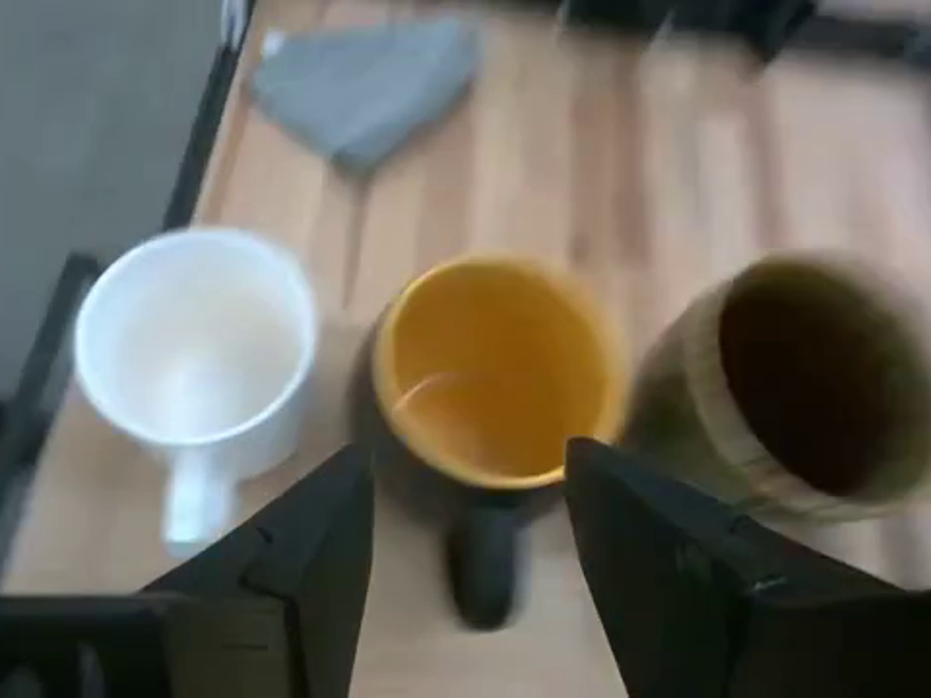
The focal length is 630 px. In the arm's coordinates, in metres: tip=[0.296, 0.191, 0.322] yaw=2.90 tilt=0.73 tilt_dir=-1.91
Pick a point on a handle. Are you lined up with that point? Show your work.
Handle: pixel (481, 541)
Spot straight below the gripper: (395, 544)
Offset right in the image ~ 0.030 m
Offset up in the image ~ -0.004 m
Image right, in the arm's axes = (cos(yaw), sin(yaw)) = (cos(2.90), sin(2.90)) = (-0.971, 0.239)
Image up, in the arm's axes = (-sin(yaw), cos(yaw)) = (-0.239, -0.971)
Move = offset right * image right + offset up * image up = 0.030 * (-0.971, 0.239) + (-0.004) * (-0.239, -0.971) = (-0.028, 0.011) m
Goal = tip + move = (0.296, 0.191) + (-0.028, 0.011) = (0.268, 0.202) m
Length of the move = sqrt((-0.028)**2 + 0.011**2) = 0.030 m
Lined up (within 0.02 m)? 0.030 >= 0.02, so no
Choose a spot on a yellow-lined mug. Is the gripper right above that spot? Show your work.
Yellow-lined mug: pixel (520, 357)
Spot straight below the gripper: (395, 544)
Offset right in the image ~ 0.051 m
Offset up in the image ~ 0.076 m
Image right, in the arm's axes = (cos(yaw), sin(yaw)) = (cos(2.90), sin(2.90)) = (-0.971, 0.239)
Image up, in the arm's axes = (-sin(yaw), cos(yaw)) = (-0.239, -0.971)
Move = offset right * image right + offset up * image up = 0.051 * (-0.971, 0.239) + 0.076 * (-0.239, -0.971) = (-0.068, -0.062) m
Goal = tip + move = (0.296, 0.191) + (-0.068, -0.062) = (0.228, 0.129) m
Length of the move = sqrt((-0.068)**2 + (-0.062)**2) = 0.092 m
Lined up (within 0.02 m)? 0.092 >= 0.02, so no
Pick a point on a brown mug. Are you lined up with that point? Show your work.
Brown mug: pixel (788, 413)
Spot straight below the gripper: (395, 544)
Offset right in the image ~ 0.184 m
Offset up in the image ~ 0.058 m
Image right, in the arm's axes = (cos(yaw), sin(yaw)) = (cos(2.90), sin(2.90)) = (-0.971, 0.239)
Image up, in the arm's axes = (-sin(yaw), cos(yaw)) = (-0.239, -0.971)
Move = offset right * image right + offset up * image up = 0.184 * (-0.971, 0.239) + 0.058 * (-0.239, -0.971) = (-0.193, -0.012) m
Goal = tip + move = (0.296, 0.191) + (-0.193, -0.012) = (0.103, 0.179) m
Length of the move = sqrt((-0.193)**2 + (-0.012)**2) = 0.193 m
Lined up (within 0.02 m)? 0.193 >= 0.02, so no
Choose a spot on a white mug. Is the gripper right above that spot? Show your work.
White mug: pixel (198, 311)
Spot straight below the gripper: (395, 544)
Offset right in the image ~ -0.091 m
Offset up in the image ~ 0.092 m
Image right, in the arm's axes = (cos(yaw), sin(yaw)) = (cos(2.90), sin(2.90)) = (-0.971, 0.239)
Image up, in the arm's axes = (-sin(yaw), cos(yaw)) = (-0.239, -0.971)
Move = offset right * image right + offset up * image up = -0.091 * (-0.971, 0.239) + 0.092 * (-0.239, -0.971) = (0.066, -0.111) m
Goal = tip + move = (0.296, 0.191) + (0.066, -0.111) = (0.362, 0.080) m
Length of the move = sqrt(0.066**2 + (-0.111)**2) = 0.129 m
Lined up (within 0.02 m)? 0.129 >= 0.02, so no
